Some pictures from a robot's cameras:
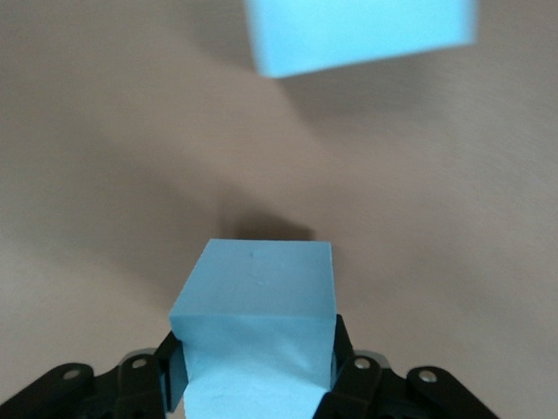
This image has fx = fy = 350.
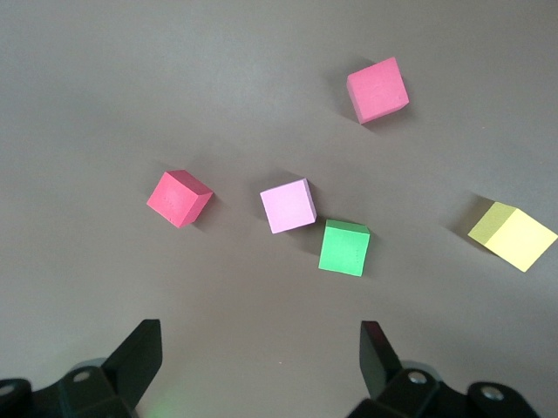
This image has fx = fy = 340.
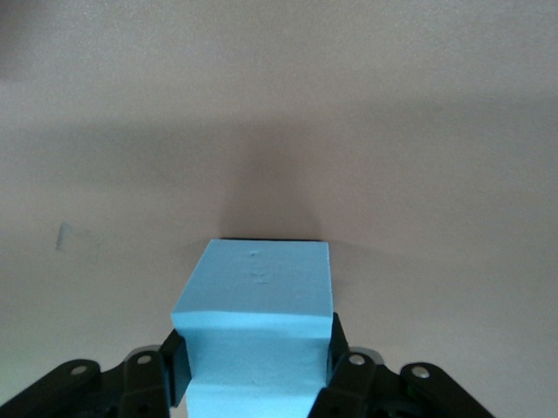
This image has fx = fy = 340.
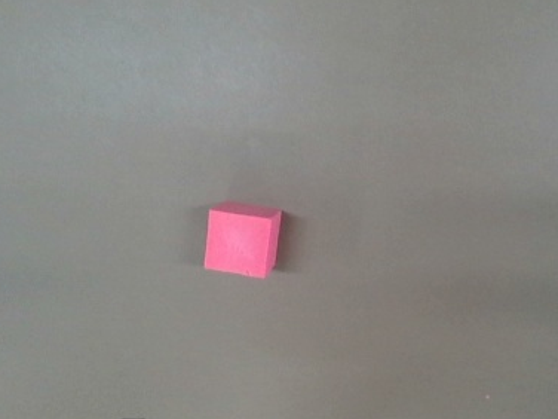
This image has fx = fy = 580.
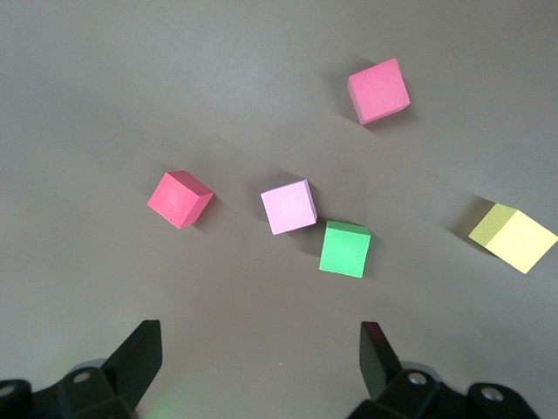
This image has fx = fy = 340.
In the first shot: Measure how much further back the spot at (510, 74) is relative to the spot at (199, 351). It's 23 millimeters farther away.
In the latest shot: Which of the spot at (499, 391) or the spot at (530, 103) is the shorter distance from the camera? The spot at (499, 391) sits closer.
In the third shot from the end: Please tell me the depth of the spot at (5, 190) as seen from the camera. Somewhere near 180 millimeters.
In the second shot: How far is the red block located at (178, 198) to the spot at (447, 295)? I'd say 428 millimeters.
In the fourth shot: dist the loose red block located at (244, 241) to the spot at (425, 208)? About 190 millimeters apart.
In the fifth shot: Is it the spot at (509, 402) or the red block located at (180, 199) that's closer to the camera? The spot at (509, 402) is nearer.
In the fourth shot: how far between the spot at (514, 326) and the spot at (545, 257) About 82 millimeters, straight-line.
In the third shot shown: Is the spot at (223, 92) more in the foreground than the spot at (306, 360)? nope
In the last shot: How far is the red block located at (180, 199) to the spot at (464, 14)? Approximately 462 millimeters.
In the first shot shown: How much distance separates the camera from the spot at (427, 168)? Close to 169 millimeters.
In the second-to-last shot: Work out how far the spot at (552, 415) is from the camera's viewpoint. That's 603 millimeters.
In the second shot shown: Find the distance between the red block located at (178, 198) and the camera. About 491 millimeters.
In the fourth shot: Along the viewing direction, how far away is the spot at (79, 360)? Depth: 684 millimeters.
